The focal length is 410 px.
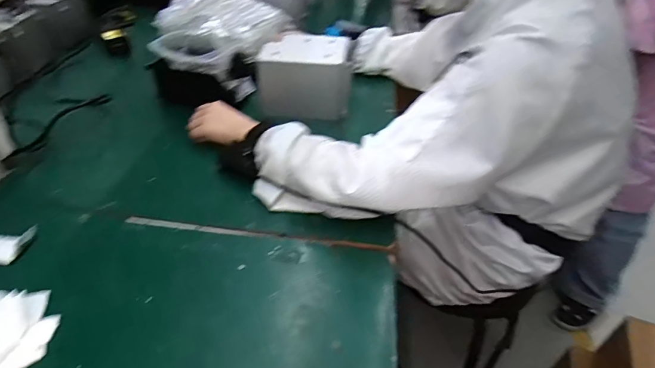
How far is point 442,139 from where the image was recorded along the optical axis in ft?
1.647

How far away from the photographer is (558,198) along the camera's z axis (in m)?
0.580

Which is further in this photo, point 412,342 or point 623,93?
point 412,342

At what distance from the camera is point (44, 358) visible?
378 mm

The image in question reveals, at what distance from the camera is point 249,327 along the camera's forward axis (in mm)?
429

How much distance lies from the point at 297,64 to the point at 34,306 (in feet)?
1.678

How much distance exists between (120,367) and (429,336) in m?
0.899

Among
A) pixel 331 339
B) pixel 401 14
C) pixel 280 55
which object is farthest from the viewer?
pixel 401 14

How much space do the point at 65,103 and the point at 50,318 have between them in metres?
0.467

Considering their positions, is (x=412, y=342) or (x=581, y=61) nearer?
(x=581, y=61)

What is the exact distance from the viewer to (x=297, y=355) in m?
0.410

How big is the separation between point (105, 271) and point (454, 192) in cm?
42.8

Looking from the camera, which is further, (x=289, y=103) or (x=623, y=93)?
(x=289, y=103)

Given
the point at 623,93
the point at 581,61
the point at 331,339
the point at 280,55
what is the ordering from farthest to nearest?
the point at 280,55, the point at 623,93, the point at 581,61, the point at 331,339

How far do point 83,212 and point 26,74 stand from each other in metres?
0.452

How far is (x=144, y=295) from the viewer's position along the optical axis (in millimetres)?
438

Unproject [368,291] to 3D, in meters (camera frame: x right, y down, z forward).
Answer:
(0.044, 0.119, 0.456)

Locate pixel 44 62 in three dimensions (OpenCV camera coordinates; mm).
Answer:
(-626, -269, 870)

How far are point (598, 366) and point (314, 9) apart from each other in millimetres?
1211

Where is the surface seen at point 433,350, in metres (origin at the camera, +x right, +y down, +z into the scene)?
(0.275, 0.441, 1.098)

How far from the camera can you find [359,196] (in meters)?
0.491

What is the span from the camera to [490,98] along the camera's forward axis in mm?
492

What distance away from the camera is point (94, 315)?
41.8 cm
